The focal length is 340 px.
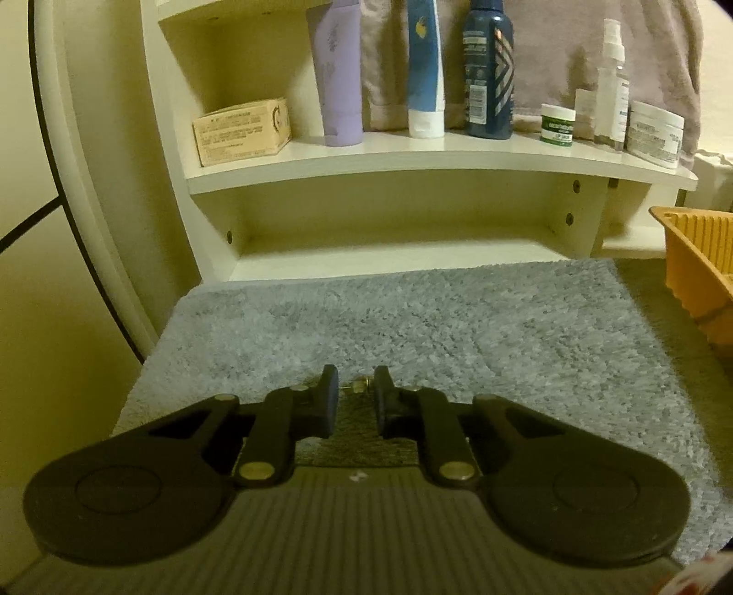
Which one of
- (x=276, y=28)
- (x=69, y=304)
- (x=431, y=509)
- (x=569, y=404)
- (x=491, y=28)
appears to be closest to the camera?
(x=431, y=509)

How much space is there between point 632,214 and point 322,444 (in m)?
0.410

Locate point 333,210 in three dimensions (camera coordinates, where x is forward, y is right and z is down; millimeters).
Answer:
(314, -23, -75)

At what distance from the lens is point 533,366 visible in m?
0.167

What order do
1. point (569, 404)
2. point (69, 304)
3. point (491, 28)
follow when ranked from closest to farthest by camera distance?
point (569, 404) < point (491, 28) < point (69, 304)

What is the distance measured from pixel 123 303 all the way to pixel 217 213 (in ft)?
0.599

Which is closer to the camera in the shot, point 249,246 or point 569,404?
point 569,404

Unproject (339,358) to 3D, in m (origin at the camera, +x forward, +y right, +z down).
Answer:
(0.186, -0.011, 0.037)

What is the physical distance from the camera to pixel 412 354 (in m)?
0.184

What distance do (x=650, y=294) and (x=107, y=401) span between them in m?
0.534

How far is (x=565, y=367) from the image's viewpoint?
0.163 meters

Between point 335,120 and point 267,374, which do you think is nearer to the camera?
point 267,374

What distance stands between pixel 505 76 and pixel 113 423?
497mm

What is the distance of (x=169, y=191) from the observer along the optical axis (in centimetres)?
30.6

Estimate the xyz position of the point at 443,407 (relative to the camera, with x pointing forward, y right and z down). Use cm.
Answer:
(8.9, 2.3, 3.2)

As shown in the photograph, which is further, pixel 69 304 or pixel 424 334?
pixel 69 304

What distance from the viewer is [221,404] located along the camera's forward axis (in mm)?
85

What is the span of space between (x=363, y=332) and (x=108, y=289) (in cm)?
29.4

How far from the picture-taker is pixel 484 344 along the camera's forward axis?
0.186m

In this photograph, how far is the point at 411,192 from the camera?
30.2cm

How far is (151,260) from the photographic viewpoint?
0.339 metres

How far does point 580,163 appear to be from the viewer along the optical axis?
19.5 centimetres

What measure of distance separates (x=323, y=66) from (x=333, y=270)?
15.4 centimetres
